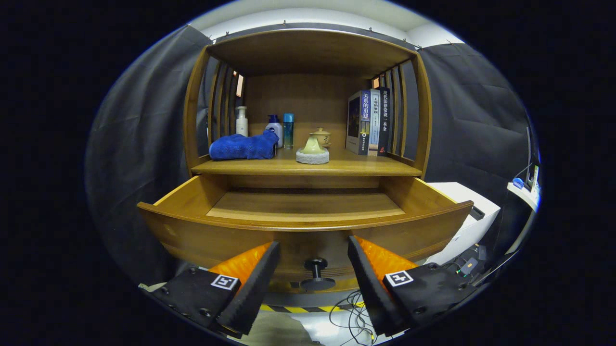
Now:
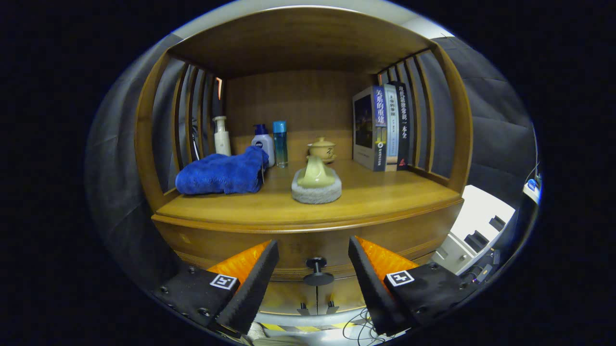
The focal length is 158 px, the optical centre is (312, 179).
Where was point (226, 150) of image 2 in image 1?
[245, 132]
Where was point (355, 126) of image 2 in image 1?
[349, 121]
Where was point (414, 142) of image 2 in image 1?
[392, 135]
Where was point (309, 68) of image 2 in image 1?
[315, 73]
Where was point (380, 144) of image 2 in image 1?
[364, 134]
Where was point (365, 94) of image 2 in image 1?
[356, 96]
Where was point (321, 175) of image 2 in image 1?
[316, 147]
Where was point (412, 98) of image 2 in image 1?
[393, 100]
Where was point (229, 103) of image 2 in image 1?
[248, 97]
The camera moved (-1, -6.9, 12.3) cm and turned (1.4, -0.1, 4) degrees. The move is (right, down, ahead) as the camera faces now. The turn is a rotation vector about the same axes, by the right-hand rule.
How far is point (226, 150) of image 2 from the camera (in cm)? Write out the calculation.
Match in image 1: (245, 132)
Lens distortion: too large to triangulate
Depth ≈ 40.3 cm
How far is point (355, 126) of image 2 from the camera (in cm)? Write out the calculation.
Match in image 1: (349, 121)
Lens distortion: too large to triangulate
Depth ≈ 46.7 cm
